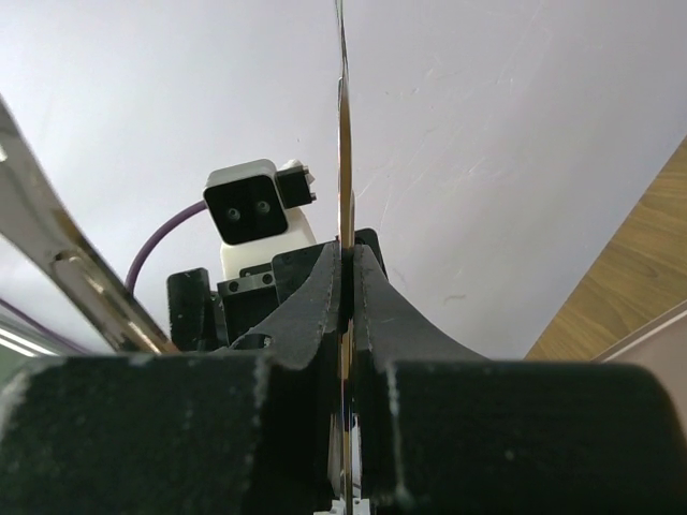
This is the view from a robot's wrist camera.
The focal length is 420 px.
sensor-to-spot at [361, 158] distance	61.4 cm
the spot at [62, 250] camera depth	11.9 cm
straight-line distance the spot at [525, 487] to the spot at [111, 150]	65.6 cm
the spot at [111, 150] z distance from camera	56.7 cm
